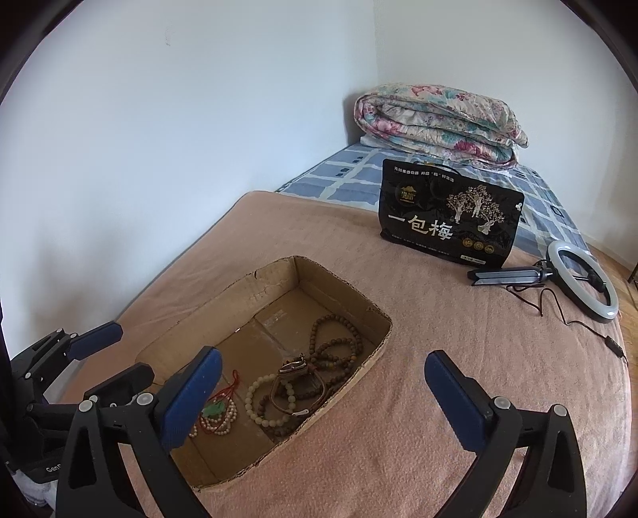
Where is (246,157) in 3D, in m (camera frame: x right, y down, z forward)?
(-0.186, -0.298, 0.538)

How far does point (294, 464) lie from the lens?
0.19 m

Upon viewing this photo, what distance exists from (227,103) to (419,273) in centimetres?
53.3

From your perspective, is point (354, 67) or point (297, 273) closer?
point (297, 273)

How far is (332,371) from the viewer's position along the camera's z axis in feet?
0.85

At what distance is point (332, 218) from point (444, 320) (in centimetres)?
29.9

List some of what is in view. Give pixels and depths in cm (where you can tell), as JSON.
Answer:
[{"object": "black snack bag", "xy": [450, 222], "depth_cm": 34.7}, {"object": "ring light", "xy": [583, 283]}, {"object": "watch", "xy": [295, 367], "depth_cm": 23.8}, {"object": "cream bead bracelet", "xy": [255, 399]}, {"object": "open cardboard box", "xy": [255, 287], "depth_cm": 31.1}, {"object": "folded floral quilt", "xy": [438, 123], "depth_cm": 76.5}]

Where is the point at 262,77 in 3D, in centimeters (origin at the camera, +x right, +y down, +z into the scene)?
(-15.1, -51.5, 46.2)

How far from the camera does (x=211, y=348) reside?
0.331 ft

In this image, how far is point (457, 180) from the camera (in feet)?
0.99

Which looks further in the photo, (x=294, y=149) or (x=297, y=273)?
(x=294, y=149)

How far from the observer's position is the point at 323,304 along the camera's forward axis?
327mm

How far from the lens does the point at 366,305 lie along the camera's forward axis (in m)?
0.26

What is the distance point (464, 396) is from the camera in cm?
6.9

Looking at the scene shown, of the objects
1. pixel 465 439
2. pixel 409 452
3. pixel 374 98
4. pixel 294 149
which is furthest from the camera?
pixel 374 98

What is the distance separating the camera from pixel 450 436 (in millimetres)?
192

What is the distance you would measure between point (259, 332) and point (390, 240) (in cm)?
28.1

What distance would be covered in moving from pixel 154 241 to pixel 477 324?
57.0cm
